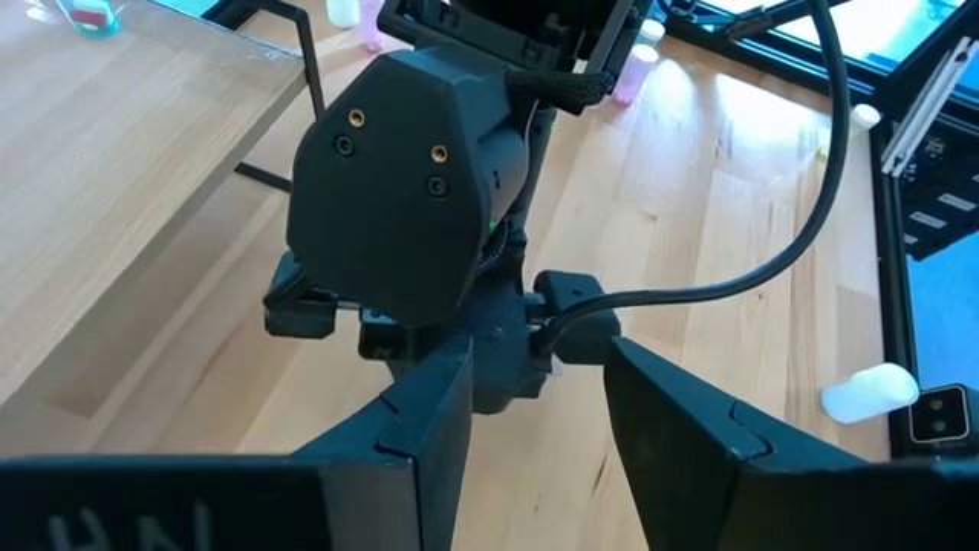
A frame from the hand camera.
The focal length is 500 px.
### Looking at the image, is the white cap @ (878, 391) situated on the gripper's left or right?
right

### What vertical offset, in the gripper frame, lies between the white cap @ (878, 391) and the gripper's approach axis? Roughly is fine. Spell it out.
down by fifteen centimetres

